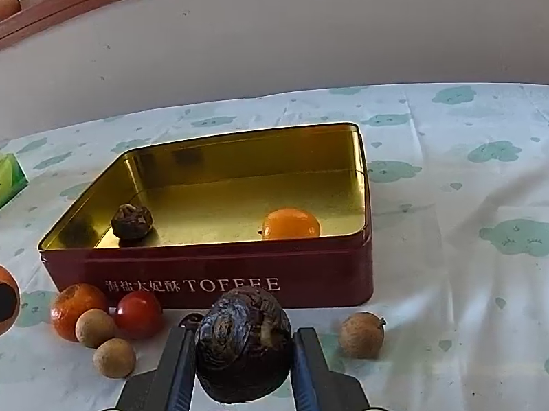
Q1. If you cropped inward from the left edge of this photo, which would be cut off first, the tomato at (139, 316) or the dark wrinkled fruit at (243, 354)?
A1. the tomato

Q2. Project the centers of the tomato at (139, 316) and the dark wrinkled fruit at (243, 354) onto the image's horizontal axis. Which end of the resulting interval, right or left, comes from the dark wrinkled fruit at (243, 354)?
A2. right

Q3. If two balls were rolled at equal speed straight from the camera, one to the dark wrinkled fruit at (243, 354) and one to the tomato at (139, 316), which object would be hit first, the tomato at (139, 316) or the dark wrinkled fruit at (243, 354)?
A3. the dark wrinkled fruit

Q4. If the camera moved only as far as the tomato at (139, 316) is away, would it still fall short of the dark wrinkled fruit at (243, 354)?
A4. no

